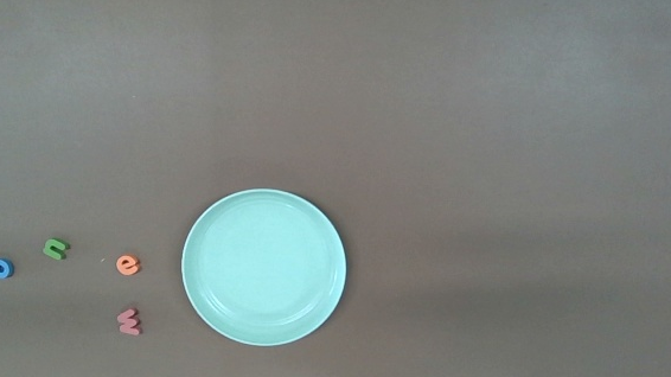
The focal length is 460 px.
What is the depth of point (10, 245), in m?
0.58
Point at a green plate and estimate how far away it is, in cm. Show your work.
Pixel: (264, 267)
Edges: (181, 267), (346, 267)
Apparent size = 346 − 181 = 165 px
True size ≈ 20.0 cm
Distance = focal length × true size / apparent size = 460 × 20.0 / 165 = 55.8 cm
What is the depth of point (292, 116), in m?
0.54
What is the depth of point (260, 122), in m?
0.54
